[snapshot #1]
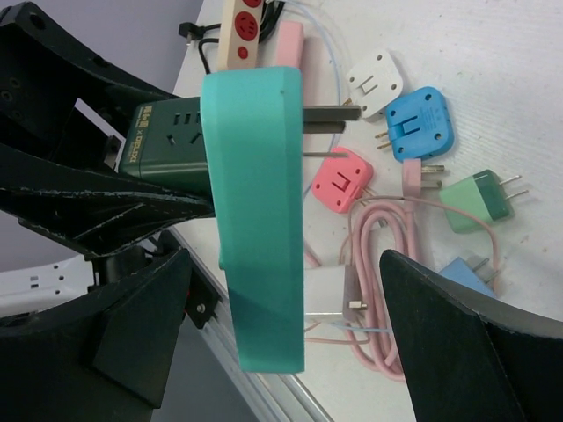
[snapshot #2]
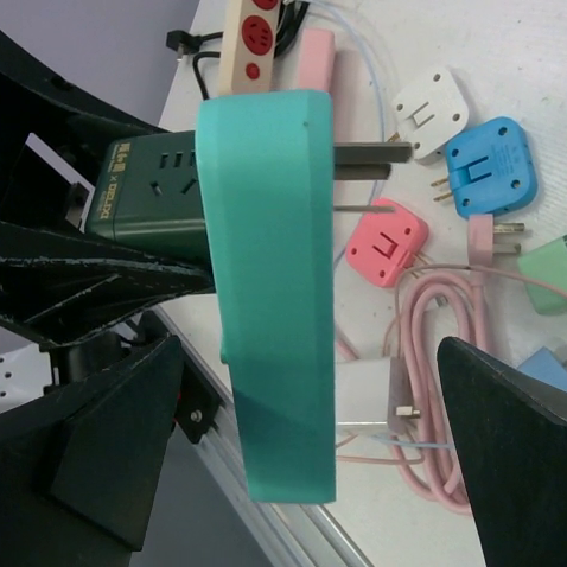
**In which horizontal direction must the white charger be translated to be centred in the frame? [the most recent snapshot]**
left

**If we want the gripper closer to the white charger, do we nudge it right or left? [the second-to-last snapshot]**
right

